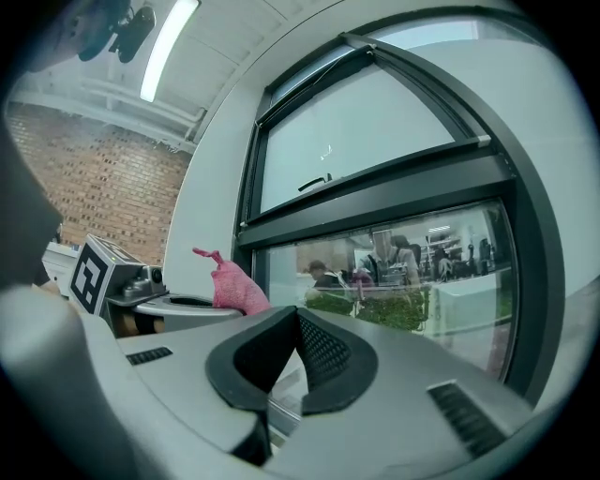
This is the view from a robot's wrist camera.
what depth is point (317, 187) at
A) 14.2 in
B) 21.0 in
A)

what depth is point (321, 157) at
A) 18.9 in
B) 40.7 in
A)

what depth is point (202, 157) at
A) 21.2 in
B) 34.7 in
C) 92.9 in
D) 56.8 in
A)

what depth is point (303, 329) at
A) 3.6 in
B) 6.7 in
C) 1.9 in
A)

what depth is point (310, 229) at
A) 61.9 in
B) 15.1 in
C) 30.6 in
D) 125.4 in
B)

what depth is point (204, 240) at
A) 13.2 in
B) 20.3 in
B)

